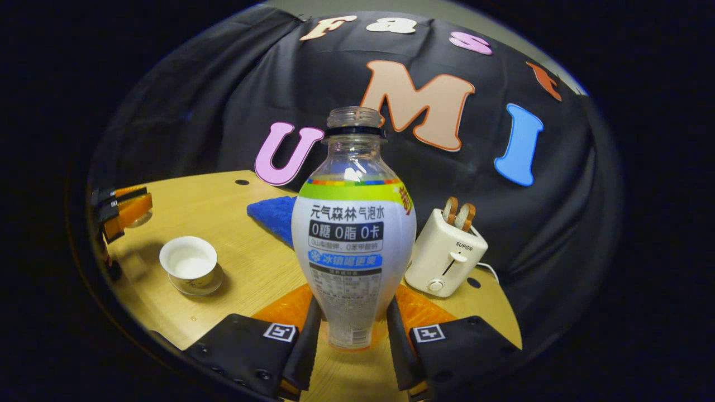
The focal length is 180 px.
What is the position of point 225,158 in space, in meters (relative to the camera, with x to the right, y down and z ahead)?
(-0.758, -0.311, 0.798)

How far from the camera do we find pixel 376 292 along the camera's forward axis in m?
0.073

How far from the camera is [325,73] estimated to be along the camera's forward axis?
54.8cm

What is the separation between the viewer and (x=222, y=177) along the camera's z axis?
2.088ft

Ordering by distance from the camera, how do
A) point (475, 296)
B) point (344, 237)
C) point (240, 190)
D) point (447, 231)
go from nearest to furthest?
point (344, 237)
point (447, 231)
point (475, 296)
point (240, 190)

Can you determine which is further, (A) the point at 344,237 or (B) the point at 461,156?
(B) the point at 461,156

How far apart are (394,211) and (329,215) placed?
0.082 ft

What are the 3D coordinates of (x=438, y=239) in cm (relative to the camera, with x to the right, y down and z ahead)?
(14.7, 6.9, 30.0)

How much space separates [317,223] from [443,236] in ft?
0.946

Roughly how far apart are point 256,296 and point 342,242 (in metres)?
0.242

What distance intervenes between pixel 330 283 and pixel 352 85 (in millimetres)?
712

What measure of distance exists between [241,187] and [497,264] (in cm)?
100.7

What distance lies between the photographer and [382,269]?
6.8 cm

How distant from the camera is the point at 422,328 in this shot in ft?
0.202

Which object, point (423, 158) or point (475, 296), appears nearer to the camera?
point (475, 296)

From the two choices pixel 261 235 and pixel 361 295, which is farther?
pixel 261 235

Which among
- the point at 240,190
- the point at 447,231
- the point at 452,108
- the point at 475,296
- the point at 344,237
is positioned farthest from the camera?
the point at 240,190

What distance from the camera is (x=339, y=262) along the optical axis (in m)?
0.064

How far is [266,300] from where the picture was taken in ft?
0.664

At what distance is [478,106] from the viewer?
0.391 m

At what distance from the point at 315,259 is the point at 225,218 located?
43.8 centimetres

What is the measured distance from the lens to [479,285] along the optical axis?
398mm

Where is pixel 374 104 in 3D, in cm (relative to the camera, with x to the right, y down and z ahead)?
(5.8, -39.2, 52.2)
